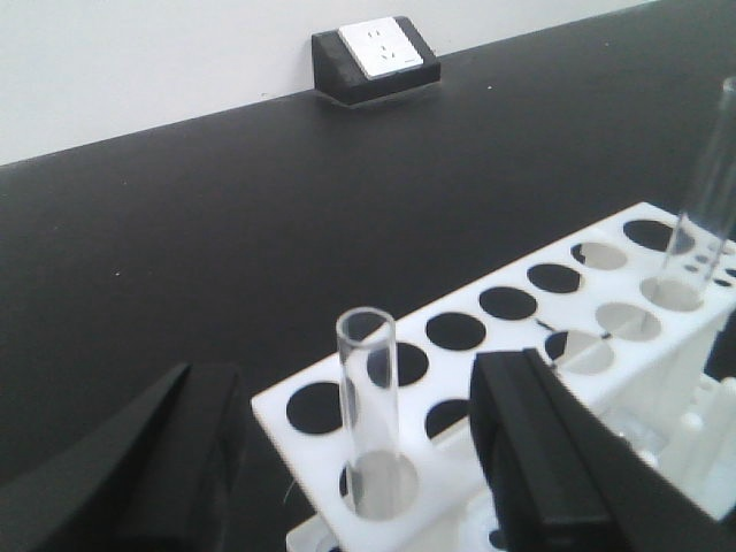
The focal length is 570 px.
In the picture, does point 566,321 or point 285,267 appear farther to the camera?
point 285,267

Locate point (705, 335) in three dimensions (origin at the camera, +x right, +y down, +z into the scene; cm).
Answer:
(14.3, 3.4, 23.4)

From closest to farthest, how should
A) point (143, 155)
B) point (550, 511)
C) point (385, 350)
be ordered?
point (550, 511) < point (385, 350) < point (143, 155)

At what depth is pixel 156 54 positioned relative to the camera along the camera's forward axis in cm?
63.5

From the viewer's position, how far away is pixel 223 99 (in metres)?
0.700

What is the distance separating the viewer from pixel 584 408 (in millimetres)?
93

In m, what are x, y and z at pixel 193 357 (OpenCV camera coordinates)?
(-0.099, 0.065, 0.349)

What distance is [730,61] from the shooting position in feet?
2.476

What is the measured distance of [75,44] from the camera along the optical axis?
0.587m

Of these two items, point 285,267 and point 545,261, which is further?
point 285,267

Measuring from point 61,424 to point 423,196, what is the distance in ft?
1.070

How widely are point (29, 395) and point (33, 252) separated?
0.166 meters

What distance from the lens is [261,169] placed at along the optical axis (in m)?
0.562

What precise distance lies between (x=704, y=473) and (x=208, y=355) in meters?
0.265

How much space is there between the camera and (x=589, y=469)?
7.9 centimetres

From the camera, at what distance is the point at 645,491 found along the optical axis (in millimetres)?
73

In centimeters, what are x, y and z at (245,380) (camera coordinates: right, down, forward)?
(-6.4, 7.5, 33.1)

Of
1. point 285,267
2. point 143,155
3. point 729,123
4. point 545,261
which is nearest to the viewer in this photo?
point 729,123

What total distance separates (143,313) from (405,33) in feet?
1.758

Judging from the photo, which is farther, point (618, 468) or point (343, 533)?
point (343, 533)

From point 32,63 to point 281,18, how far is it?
0.919ft

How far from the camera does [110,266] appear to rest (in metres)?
0.435

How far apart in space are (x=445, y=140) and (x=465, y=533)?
43.4 cm
